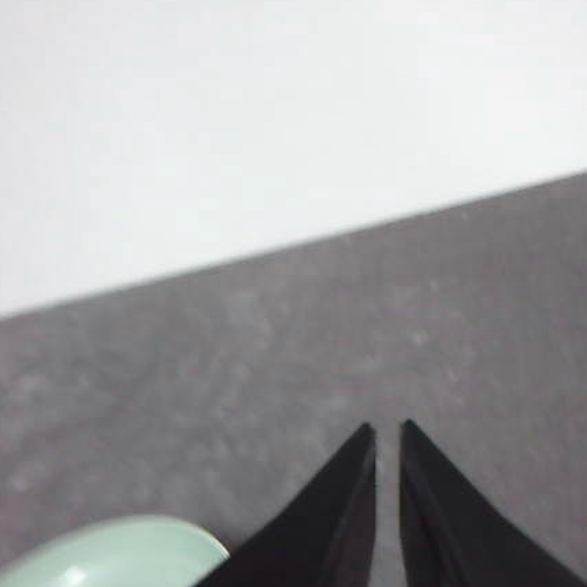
* **the green plate seen at [137, 563] distance from fingertips (centimeters):** 29.5
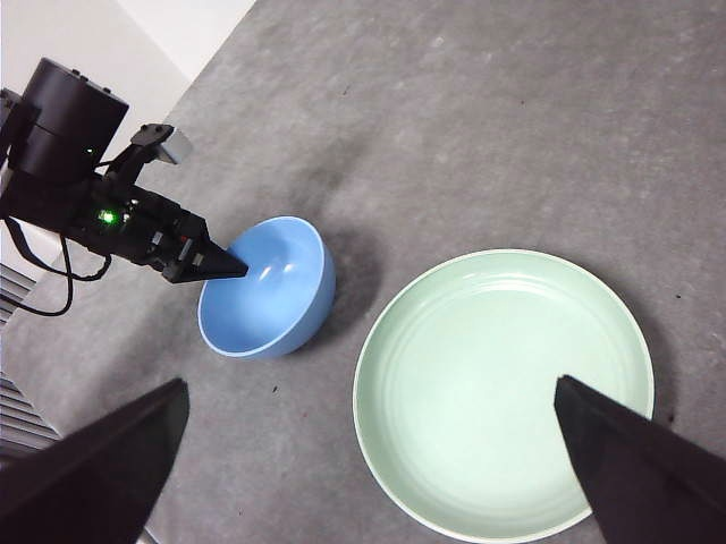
* **the blue bowl seen at [261, 314] distance from fingertips (centimeters):** 37.2
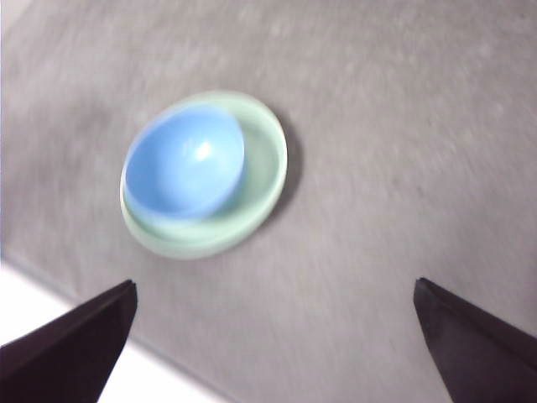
* **the blue bowl seen at [185, 159] distance from fingertips (centimeters):** 34.6
